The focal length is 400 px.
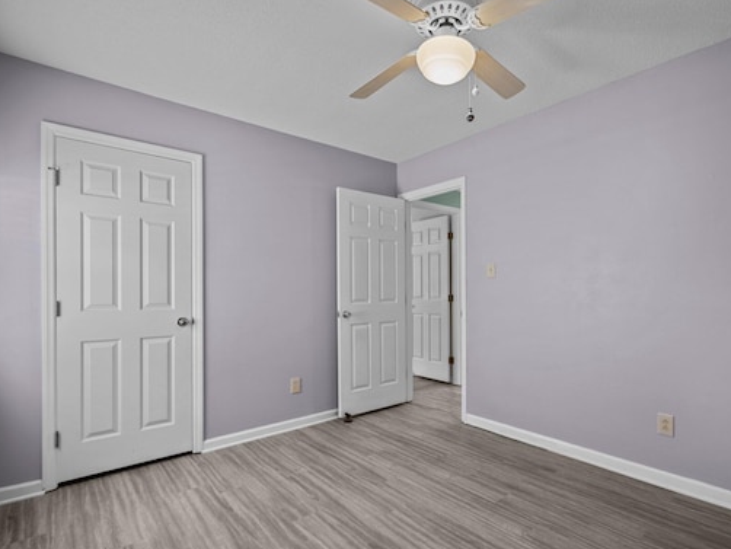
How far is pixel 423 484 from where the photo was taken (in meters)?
2.32

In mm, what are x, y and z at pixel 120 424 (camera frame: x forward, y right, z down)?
(2678, -1565, 977)

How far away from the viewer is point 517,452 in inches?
108

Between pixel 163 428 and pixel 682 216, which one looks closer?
pixel 682 216

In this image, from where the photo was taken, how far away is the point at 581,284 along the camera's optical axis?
8.80 ft

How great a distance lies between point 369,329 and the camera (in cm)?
381

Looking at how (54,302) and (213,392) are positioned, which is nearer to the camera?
(54,302)

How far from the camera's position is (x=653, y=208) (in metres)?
2.33

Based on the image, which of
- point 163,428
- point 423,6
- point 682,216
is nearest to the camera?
point 423,6

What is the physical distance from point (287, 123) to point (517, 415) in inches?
116

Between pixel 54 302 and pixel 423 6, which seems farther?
pixel 54 302

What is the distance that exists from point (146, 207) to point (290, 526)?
219 cm

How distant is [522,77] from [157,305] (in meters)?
2.82

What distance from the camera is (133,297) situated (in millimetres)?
2776

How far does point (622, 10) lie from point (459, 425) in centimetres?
296

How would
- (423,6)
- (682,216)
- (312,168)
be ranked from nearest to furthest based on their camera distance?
(423,6), (682,216), (312,168)

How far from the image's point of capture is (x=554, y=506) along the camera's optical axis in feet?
6.59

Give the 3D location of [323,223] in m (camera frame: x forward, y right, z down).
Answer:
(3.73, -0.36, -0.45)

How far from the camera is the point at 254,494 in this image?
2.30m

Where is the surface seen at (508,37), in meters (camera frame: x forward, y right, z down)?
(2.13, 0.76, -1.23)

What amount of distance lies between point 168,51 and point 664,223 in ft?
9.85

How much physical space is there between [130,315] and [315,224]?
1.59 m

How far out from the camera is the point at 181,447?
2890mm
